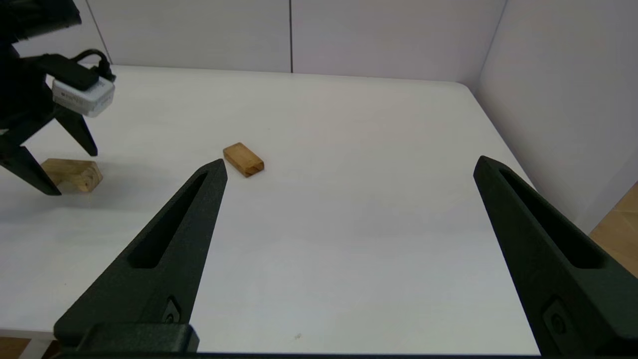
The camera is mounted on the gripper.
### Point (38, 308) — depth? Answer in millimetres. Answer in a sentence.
From where the picture was taken, point (38, 308) is about 262 millimetres away.

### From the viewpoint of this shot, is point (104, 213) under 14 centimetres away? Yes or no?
No

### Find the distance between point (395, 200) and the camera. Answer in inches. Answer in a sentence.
Point (395, 200) is at a depth of 14.6 inches.

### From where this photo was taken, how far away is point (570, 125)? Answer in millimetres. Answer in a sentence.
Point (570, 125) appears at a camera distance of 394 millimetres.

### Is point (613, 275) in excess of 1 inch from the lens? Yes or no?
Yes

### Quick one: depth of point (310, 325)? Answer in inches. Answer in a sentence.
Point (310, 325) is at a depth of 10.0 inches.

